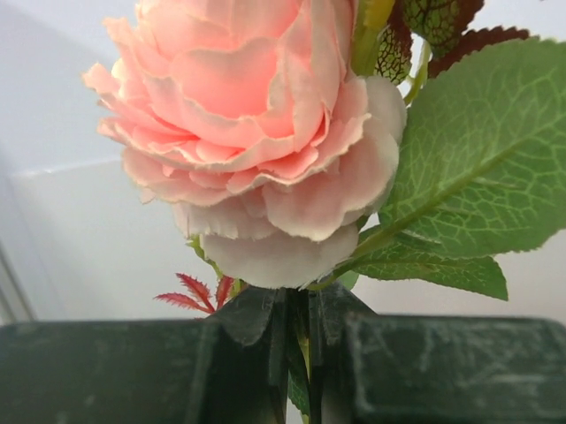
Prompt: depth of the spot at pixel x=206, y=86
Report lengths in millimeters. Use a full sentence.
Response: The spot at pixel x=206, y=86 lies at roughly 70 millimeters from the camera.

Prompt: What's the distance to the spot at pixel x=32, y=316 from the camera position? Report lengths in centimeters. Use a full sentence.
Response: From where the picture was taken, the spot at pixel x=32, y=316 is about 60.7 centimeters away.

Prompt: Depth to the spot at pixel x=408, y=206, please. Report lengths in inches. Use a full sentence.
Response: In camera coordinates, the spot at pixel x=408, y=206 has a depth of 3.0 inches.

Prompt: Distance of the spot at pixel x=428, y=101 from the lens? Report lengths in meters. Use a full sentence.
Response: The estimated depth of the spot at pixel x=428, y=101 from the camera is 0.073 meters.

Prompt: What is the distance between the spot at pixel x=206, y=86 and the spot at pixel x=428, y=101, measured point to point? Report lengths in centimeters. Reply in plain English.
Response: Straight-line distance, the spot at pixel x=206, y=86 to the spot at pixel x=428, y=101: 4.3 centimeters.

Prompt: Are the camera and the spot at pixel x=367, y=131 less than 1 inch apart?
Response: No.

